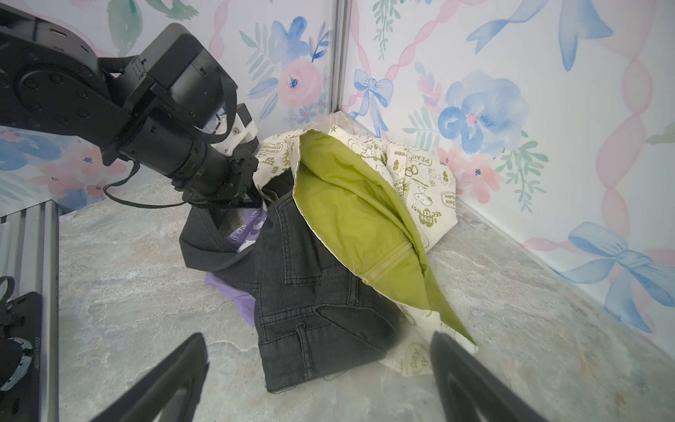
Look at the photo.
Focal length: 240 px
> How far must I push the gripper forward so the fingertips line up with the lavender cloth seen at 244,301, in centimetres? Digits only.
19.7
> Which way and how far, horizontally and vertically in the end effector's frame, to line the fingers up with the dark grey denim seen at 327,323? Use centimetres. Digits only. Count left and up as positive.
-1.2, -17.5
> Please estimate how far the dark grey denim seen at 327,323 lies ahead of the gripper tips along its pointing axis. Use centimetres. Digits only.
15.3
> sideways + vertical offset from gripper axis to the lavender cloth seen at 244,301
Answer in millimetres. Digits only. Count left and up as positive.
108, -183
